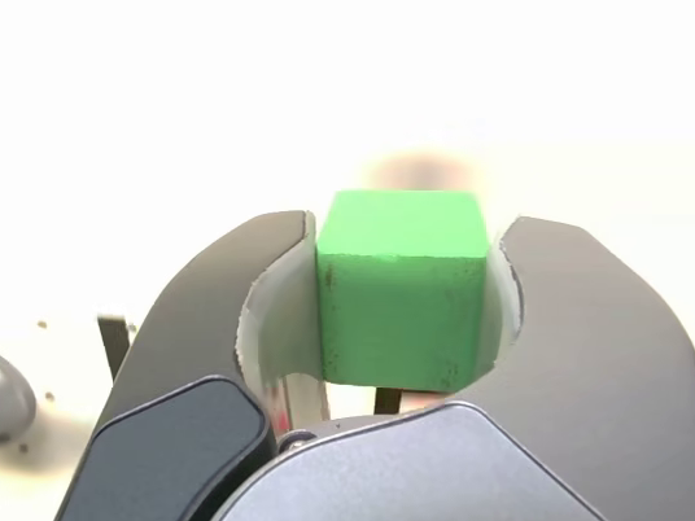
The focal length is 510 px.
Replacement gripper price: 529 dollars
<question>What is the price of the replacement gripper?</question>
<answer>The replacement gripper costs 529 dollars.</answer>
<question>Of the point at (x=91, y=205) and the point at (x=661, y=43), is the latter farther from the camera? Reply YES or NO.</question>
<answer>NO</answer>
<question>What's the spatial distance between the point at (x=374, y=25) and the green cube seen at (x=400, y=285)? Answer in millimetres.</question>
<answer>186 mm</answer>
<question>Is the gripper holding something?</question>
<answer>Yes, it is holding a block between its jaws.</answer>
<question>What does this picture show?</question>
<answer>A green cube is held between the two grey jaws of a gripper, above a bright, washed-out white surface.</answer>
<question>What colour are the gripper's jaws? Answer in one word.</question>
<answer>Grey</answer>
